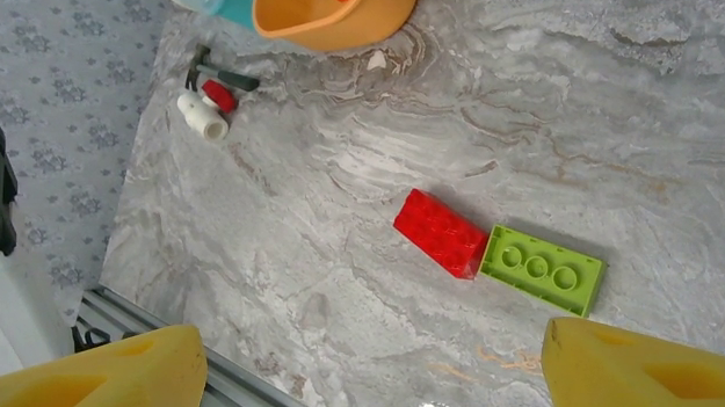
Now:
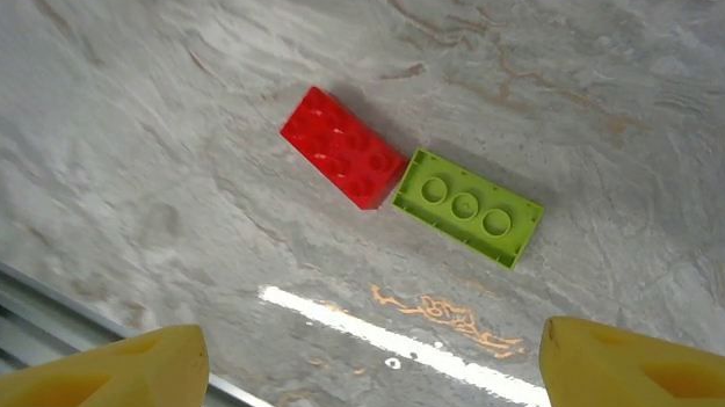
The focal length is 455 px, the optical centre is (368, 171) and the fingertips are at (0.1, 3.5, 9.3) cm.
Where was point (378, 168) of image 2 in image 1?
[465, 243]
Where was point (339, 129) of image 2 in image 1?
[433, 216]
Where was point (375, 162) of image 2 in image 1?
[462, 239]
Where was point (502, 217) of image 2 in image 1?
[569, 273]
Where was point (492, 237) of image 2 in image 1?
[563, 290]
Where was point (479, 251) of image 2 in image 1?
[556, 304]
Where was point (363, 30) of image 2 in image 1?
[449, 143]
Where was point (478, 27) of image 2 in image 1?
[533, 126]
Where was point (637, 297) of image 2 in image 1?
[711, 338]
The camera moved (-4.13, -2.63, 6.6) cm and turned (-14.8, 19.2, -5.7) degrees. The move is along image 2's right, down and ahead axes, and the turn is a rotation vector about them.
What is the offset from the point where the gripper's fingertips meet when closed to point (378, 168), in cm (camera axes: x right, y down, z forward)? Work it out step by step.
Same point in image 1: (465, 243)
Lens distortion: small
Corrected for the turn = (465, 243) rotated by (14.8, -19.2, 5.7) degrees = (308, 125)
Disparity in x = 308 - 378 = -70 px
Pixels from centre = 308 - 368 = -60 px
Depth = (focal length * move right - pixels from centre * move ahead) / disparity = (455 * (-4.13) - (-60) * 6.6) / (-70) = (-1879.15 - (-396)) / (-70) = -1483.15 / (-70) = 21.2 cm
Right of the camera = (x - centre x) * depth / focal length = (378 - 368) * 21.2 / 455 = 0.5 cm
Down from the camera = (y - centre y) * depth / focal length = (168 - 171) * 21.2 / 455 = -0.1 cm
Offset = (right, down, depth) - fingertips = (0.5, -0.1, 21.2) - (0.1, 3.5, 9.3) = (0.4, -3.6, 11.9) cm
Between the fingers? no
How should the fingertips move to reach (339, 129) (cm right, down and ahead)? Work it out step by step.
Same point in image 1: (433, 216)
Lens distortion: small
Corrected for the turn = (433, 216) rotated by (14.8, -19.2, 5.7) degrees = (279, 95)
Disparity in x = 279 - 339 = -60 px
Pixels from centre = 279 - 368 = -89 px
Depth = (focal length * move right - pixels from centre * move ahead) / disparity = (455 * (-4.13) - (-89) * 6.6) / (-60) = (-1879.15 - (-587.4)) / (-60) = -1291.75 / (-60) = 21.5 cm
Right of the camera = (x - centre x) * depth / focal length = (339 - 368) * 21.5 / 455 = -1.4 cm
Down from the camera = (y - centre y) * depth / focal length = (129 - 171) * 21.5 / 455 = -2.0 cm
Offset = (right, down, depth) - fingertips = (-1.4, -2.0, 21.5) - (0.1, 3.5, 9.3) = (-1.5, -5.5, 12.2) cm
Between the fingers? no
